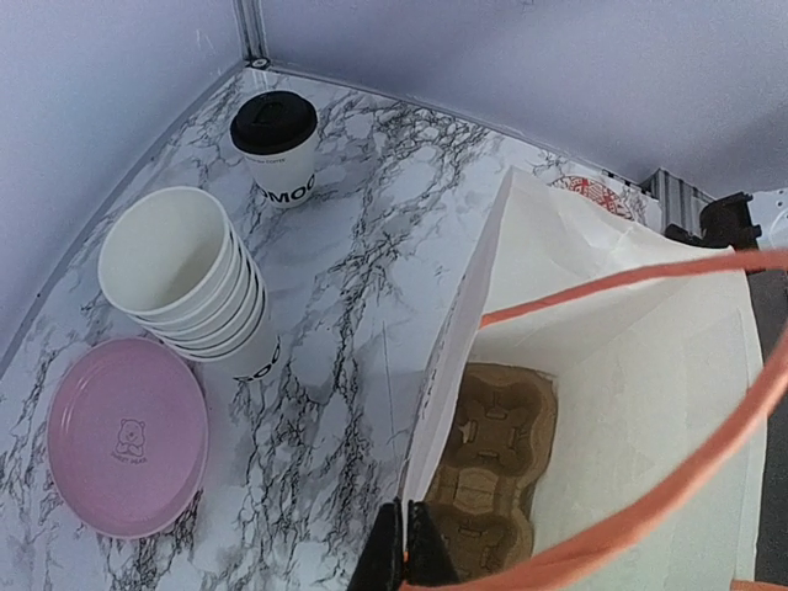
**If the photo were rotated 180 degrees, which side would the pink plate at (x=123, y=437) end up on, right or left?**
right

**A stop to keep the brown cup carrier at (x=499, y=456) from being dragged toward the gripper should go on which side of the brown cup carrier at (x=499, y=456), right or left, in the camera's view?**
left

